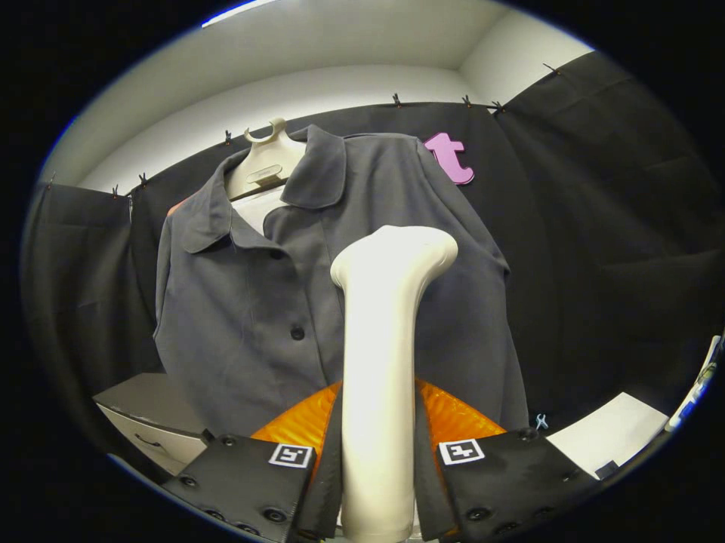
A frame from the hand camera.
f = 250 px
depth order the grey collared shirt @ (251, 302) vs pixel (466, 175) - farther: pixel (466, 175)
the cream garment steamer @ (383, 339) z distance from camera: 110 millimetres
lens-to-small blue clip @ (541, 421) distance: 770 millimetres
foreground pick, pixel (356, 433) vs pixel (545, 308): pixel (356, 433)
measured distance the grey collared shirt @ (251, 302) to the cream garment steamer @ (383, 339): 192 millimetres
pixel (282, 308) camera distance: 247 millimetres
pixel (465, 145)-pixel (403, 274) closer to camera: pixel (403, 274)
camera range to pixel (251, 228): 253 millimetres
